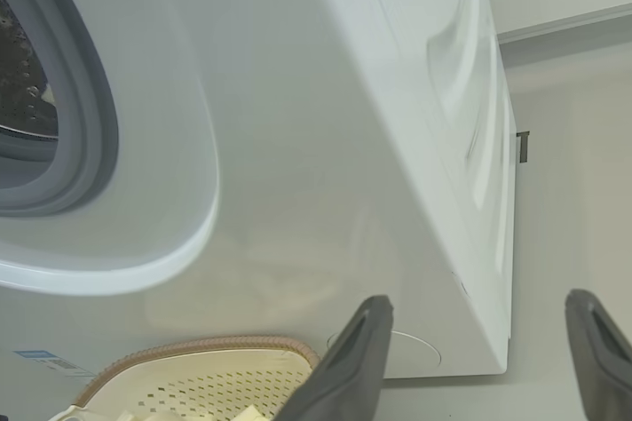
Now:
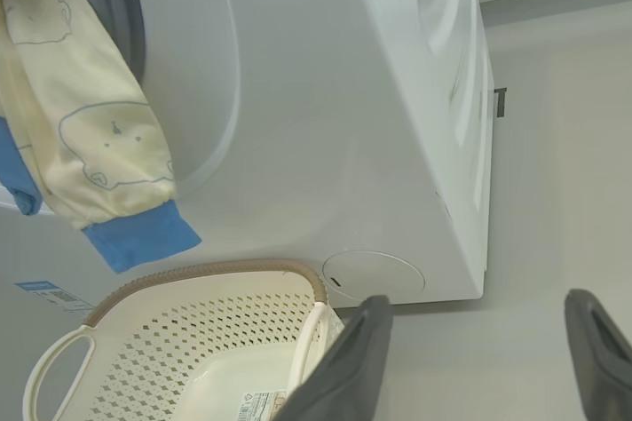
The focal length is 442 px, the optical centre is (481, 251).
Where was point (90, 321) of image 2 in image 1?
[79, 401]
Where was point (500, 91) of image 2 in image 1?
[522, 134]
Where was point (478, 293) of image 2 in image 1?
[501, 367]
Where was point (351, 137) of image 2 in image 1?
[348, 214]
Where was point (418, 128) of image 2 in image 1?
[425, 203]
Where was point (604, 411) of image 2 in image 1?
on the gripper
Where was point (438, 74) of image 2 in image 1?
[451, 133]
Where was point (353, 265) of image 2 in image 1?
hidden
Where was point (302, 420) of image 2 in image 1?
on the gripper
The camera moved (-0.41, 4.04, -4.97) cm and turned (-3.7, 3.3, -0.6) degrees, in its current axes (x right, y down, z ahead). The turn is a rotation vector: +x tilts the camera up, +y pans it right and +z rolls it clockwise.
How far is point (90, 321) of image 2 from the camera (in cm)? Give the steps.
Match in image 1: (79, 401)
Lens distortion: too large to triangulate
Depth ≈ 44.5 cm
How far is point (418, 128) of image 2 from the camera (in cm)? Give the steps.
Match in image 1: (425, 203)
Lens distortion: small
Without the rotation = (425, 203) rotated by (3.7, -3.3, 0.6) degrees = (399, 173)
Disparity in y = 173 − 128 = 45 px
Pixels from centre = 173 − 251 = -78 px
Depth = (focal length × move down − pixels from centre × move ahead) / disparity = (442 × 4.04 − (-78) × (-4.97)) / 45 = (1785.68 − 387.66) / 45 = 1398.02 / 45 = 31.1 cm
